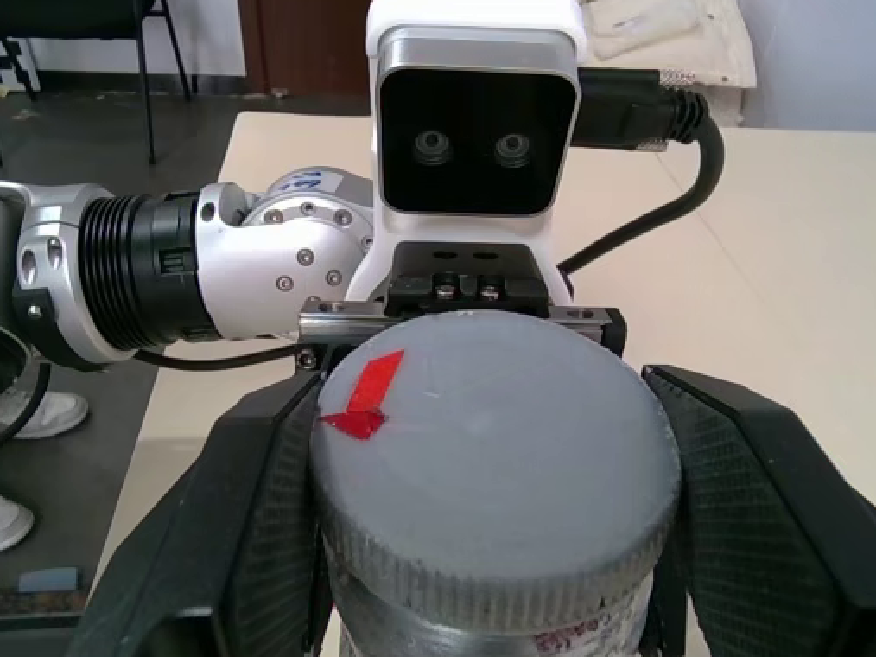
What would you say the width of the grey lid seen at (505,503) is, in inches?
2
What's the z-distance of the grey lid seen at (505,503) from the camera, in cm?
8
